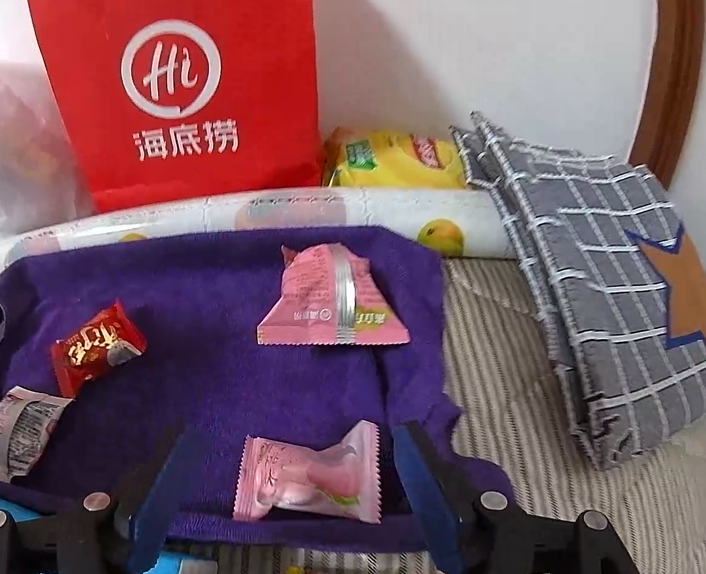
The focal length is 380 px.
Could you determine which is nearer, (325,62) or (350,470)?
(350,470)

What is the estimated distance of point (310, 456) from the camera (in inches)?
6.14

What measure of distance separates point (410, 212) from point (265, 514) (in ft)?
0.77

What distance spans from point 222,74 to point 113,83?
94mm

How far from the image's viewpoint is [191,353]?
22.5 cm

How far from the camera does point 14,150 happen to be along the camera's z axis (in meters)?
0.23

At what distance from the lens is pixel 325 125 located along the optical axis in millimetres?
401

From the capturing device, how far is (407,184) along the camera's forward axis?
328 mm

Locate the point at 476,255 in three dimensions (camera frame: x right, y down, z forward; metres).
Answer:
(0.107, -0.028, 0.314)

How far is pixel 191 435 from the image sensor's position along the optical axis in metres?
0.09

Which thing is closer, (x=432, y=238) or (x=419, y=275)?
(x=419, y=275)

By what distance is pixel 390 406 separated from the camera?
193mm

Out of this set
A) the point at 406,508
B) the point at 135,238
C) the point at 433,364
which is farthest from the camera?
the point at 135,238

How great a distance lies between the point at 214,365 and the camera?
0.22 metres

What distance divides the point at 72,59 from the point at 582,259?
0.43m

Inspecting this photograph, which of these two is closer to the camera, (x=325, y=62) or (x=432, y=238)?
(x=432, y=238)

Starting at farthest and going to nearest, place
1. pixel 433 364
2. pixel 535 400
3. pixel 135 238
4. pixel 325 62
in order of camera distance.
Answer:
pixel 325 62, pixel 135 238, pixel 535 400, pixel 433 364

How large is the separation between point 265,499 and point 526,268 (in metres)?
0.24

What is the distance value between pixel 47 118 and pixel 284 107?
27.0 centimetres

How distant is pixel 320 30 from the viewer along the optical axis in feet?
1.07

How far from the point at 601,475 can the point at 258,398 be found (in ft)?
0.75

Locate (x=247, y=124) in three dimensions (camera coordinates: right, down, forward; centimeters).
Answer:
(-7.8, -13.1, 27.1)

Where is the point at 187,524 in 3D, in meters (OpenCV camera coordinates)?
(-0.068, 0.100, 0.125)
